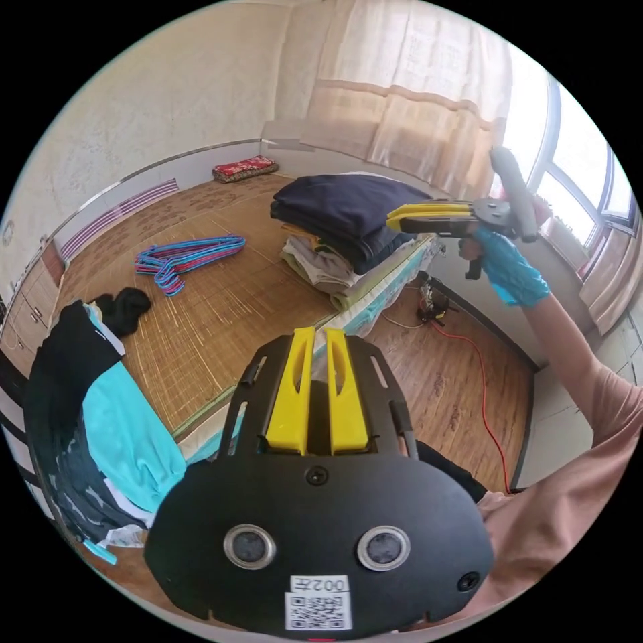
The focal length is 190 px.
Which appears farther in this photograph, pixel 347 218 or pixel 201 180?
pixel 201 180

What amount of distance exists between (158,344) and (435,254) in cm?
159.6

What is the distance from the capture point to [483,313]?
4.325ft

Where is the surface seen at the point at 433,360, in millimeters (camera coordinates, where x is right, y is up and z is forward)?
(701, -210, 1101)

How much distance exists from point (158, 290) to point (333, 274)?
58.3 centimetres

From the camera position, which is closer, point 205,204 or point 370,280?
point 370,280

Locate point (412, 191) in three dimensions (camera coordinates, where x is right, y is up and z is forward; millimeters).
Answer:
(264, 411, 448)

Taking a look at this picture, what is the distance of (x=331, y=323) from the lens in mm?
485

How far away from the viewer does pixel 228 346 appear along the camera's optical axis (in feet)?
1.321

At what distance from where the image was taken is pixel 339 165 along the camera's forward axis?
3.872ft

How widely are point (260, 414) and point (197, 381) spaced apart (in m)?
0.377

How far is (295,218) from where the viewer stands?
0.416 m

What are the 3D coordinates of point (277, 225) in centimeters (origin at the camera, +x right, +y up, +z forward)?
(-21.8, 47.1, 78.4)

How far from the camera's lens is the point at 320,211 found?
0.365m

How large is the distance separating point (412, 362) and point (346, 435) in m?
1.150

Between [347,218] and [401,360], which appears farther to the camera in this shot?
[401,360]

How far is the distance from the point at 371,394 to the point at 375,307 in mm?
572

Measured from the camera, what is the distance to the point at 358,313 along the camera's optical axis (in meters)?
0.534

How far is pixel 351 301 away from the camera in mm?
508

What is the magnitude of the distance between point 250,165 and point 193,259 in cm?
157.2

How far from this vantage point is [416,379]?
1.009 meters

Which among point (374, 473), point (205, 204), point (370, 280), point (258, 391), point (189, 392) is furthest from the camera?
point (205, 204)

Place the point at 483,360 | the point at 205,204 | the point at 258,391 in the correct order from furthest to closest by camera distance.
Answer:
the point at 483,360, the point at 205,204, the point at 258,391
